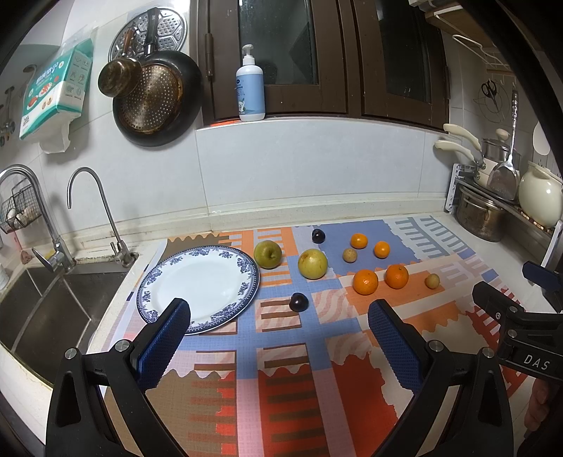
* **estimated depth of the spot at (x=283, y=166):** 469 millimeters
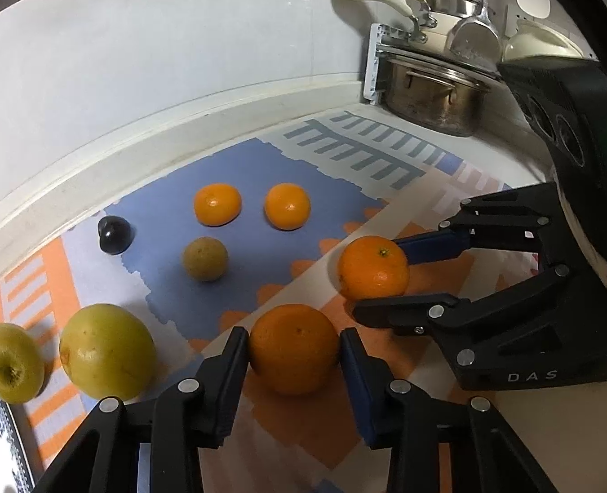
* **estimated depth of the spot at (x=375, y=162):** 289 millimeters
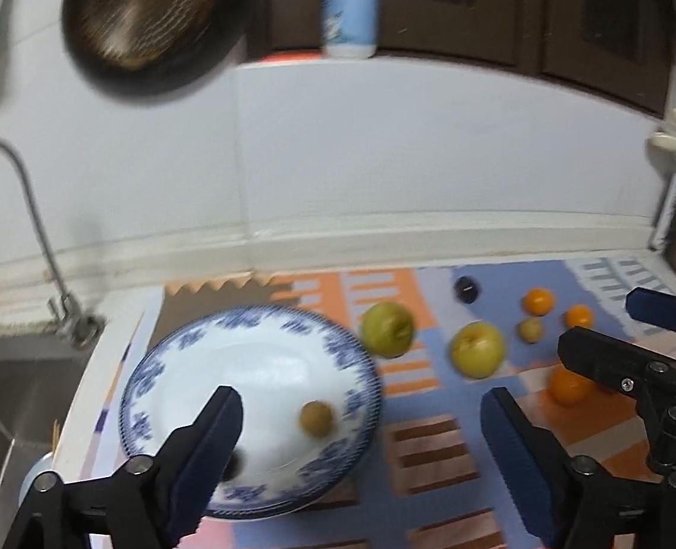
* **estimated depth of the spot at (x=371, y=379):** 284 millimeters
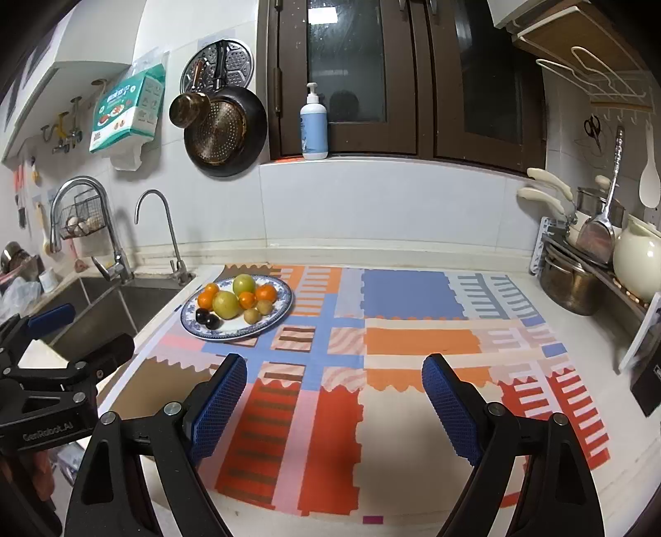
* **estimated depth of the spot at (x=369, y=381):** 304 millimeters
